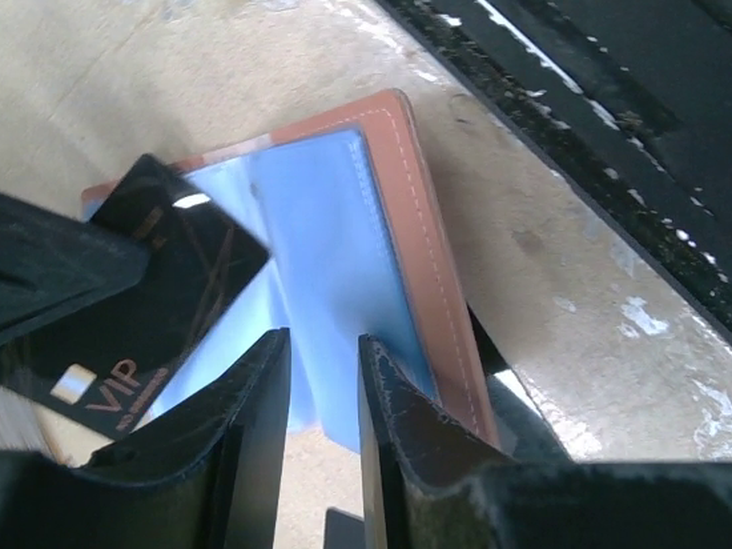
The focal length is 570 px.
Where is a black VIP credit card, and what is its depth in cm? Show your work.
Pixel: (92, 367)
Edge pixels: (47, 407), (209, 200)
Size in the image = sqrt((209 - 47)^2 + (407 - 200)^2) = 263 px
Real size ≈ 8.5 cm
Depth = focal length * real size / size in the image = 570 * 8.5 / 263 = 18.4 cm
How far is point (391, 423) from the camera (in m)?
0.088
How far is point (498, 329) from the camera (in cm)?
17.3
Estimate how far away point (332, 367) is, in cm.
16.6
